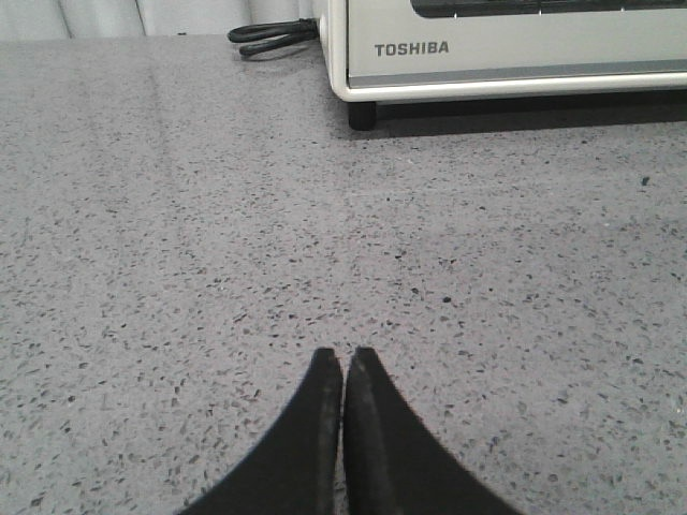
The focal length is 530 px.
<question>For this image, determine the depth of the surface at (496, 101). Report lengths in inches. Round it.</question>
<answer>14 in.</answer>
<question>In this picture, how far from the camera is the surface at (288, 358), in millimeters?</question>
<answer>179 mm.</answer>
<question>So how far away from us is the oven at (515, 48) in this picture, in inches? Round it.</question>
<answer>11 in.</answer>
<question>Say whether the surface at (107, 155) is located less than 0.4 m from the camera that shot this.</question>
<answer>Yes.</answer>
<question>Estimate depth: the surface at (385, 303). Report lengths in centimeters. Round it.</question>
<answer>20 cm.</answer>
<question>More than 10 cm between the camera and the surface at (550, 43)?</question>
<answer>Yes.</answer>
